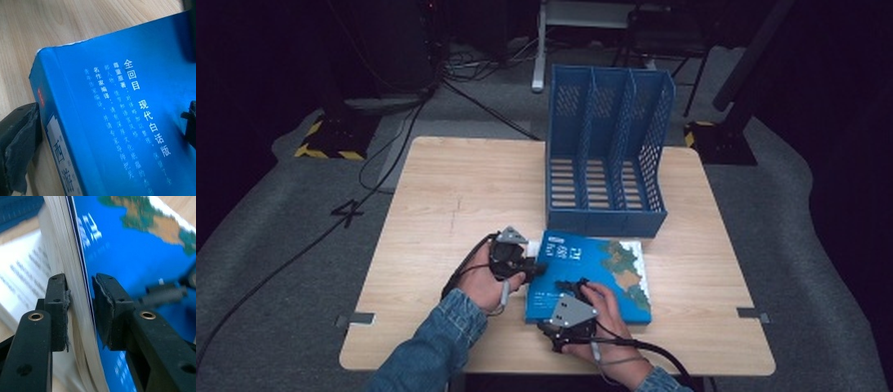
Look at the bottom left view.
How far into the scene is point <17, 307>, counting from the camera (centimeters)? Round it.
11 cm
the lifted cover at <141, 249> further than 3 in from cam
Yep
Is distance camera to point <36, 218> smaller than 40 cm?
Yep
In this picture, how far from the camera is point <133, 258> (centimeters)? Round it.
18 cm
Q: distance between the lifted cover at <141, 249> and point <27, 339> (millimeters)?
159 mm
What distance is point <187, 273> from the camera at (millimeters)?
132 mm
